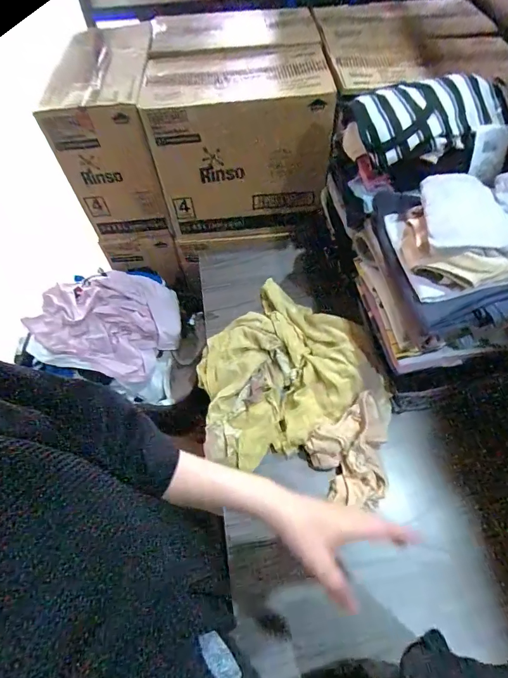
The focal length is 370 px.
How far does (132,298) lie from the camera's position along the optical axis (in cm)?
97.3

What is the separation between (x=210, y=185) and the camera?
2.941ft

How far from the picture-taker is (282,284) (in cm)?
84.0

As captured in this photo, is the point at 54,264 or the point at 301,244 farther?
the point at 54,264

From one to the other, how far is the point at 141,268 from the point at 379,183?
0.734m

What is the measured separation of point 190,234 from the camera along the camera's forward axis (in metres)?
1.004

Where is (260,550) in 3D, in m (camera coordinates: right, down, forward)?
(0.009, 0.315, 0.555)

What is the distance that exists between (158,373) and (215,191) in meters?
0.538

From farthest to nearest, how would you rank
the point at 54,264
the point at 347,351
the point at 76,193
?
the point at 54,264
the point at 76,193
the point at 347,351

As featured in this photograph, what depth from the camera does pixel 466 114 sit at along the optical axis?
562mm

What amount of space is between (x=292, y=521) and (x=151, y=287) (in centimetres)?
81.6

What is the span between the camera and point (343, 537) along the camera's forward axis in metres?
0.386

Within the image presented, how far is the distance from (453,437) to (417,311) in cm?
27.8

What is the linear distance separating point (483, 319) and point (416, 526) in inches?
16.40

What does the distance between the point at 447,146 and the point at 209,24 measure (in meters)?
0.677

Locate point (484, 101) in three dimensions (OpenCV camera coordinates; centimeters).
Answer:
(35.2, -36.2, 57.0)

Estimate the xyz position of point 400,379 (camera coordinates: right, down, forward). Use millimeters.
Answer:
(256, 71, 652)

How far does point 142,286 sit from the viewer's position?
3.416 ft

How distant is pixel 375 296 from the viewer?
648 mm

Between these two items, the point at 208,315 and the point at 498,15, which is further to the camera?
the point at 498,15

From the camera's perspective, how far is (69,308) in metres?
0.974

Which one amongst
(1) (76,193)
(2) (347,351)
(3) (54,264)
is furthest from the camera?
(3) (54,264)

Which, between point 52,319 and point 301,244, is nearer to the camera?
point 301,244
